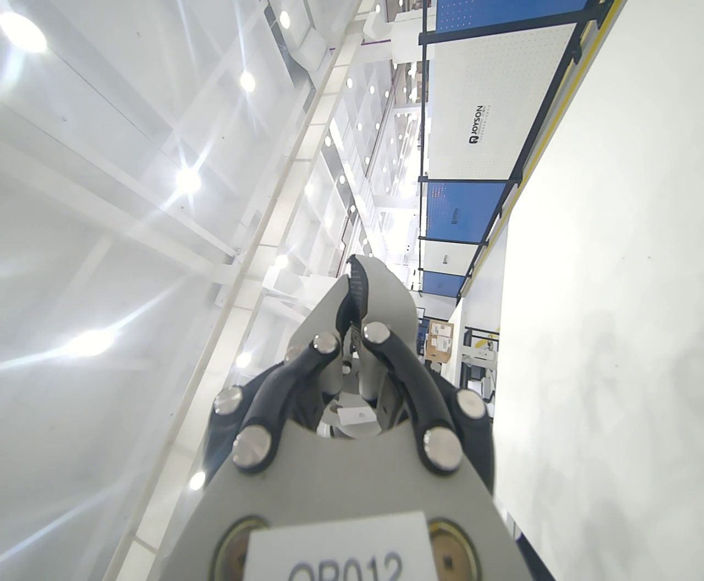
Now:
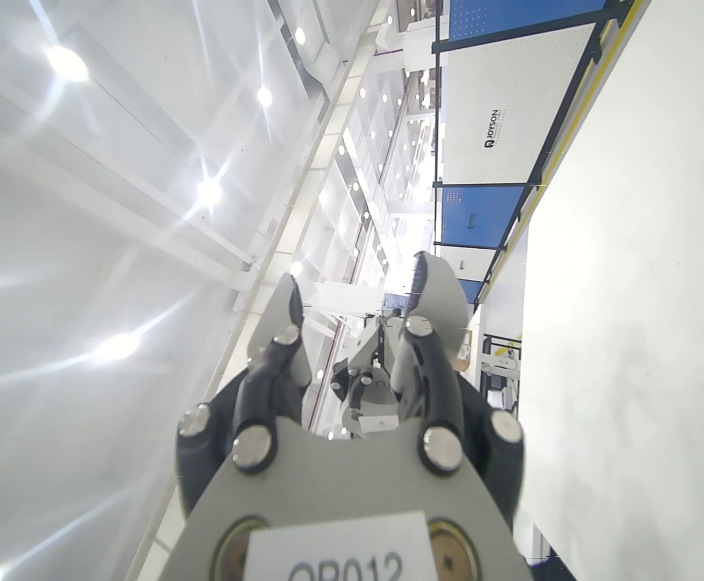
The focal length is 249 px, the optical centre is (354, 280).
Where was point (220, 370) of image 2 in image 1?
[202, 366]
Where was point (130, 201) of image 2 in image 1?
[101, 188]
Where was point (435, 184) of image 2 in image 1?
[421, 178]
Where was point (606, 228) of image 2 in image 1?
[581, 222]
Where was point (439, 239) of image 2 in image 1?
[424, 233]
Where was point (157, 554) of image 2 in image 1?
[137, 552]
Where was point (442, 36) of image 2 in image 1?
[429, 28]
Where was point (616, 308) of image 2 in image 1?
[588, 302]
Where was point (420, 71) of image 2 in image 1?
[408, 64]
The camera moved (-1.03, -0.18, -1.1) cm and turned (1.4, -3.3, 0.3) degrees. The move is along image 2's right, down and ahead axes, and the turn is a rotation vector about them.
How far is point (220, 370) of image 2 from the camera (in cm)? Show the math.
Same point in image 1: (202, 366)
Lens distortion: small
Without the rotation = (202, 366) rotated by (-1.4, 3.3, -0.3) degrees = (220, 371)
Shift in y = 371 - 370 = 1 px, too small to triangulate
Depth ≈ 617.9 cm
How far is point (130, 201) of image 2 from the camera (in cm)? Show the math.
Same point in image 1: (101, 188)
Lens distortion: too large to triangulate
Depth ≈ 496.6 cm
